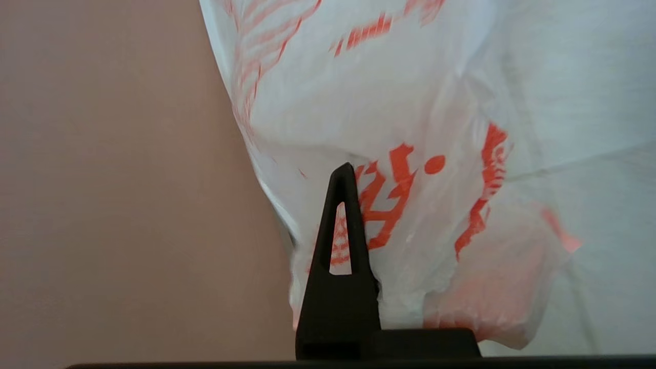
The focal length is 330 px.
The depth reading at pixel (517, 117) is 36.9 centimeters.
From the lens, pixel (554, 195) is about 37.1 centimeters away.
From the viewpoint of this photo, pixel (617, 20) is 32.4 centimeters away.
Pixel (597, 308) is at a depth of 37.1 centimeters.
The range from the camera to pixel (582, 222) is 36.5 centimeters.
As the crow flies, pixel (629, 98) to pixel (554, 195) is 11.4 centimeters.
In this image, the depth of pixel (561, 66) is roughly 34.8 centimeters.
